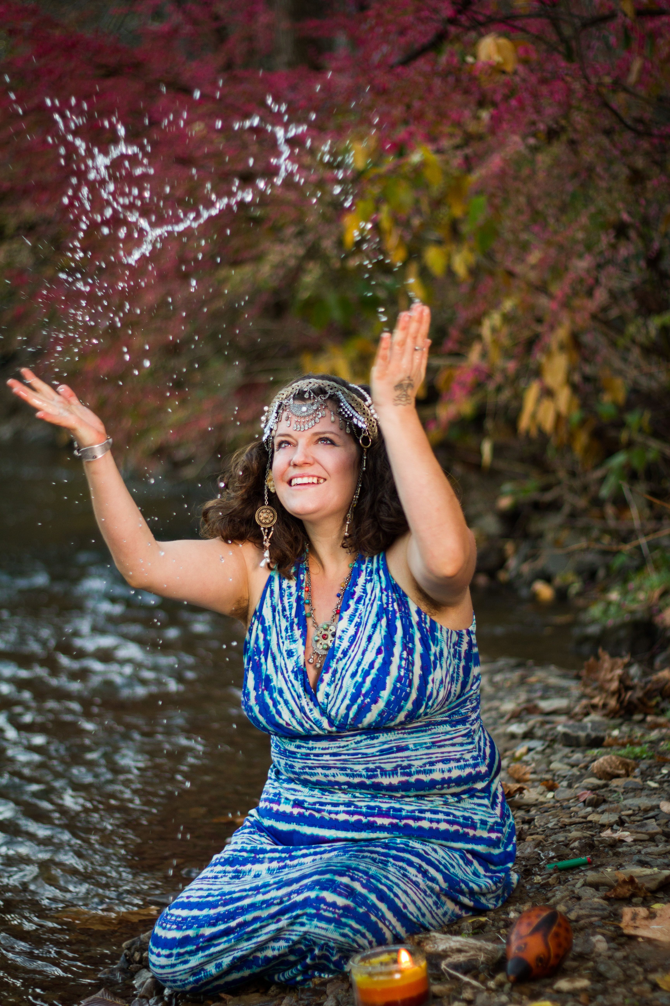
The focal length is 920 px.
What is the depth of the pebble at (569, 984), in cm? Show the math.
Edges: (553, 987), (591, 984)
Physical span ≈ 8.4 cm
Span in pixels = √((591 − 553)² + (987 − 984)²) = 38 px
Depth = focal length × physical span ÷ span in pixels = 920 × 8.4 ÷ 38 = 203.4 cm
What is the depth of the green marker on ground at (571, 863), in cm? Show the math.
Edges: (546, 868), (591, 858)
Physical span ≈ 13.8 cm
Span in pixels = √((591 − 546)² + (868 − 858)²) = 46 px
Depth = focal length × physical span ÷ span in pixels = 920 × 13.8 ÷ 46 = 276.0 cm
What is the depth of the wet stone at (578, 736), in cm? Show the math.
Edges: (557, 734), (605, 734)
Physical span ≈ 22.0 cm
Span in pixels = 605 − 557 = 48 px
Depth = focal length × physical span ÷ span in pixels = 920 × 22.0 ÷ 48 = 421.7 cm
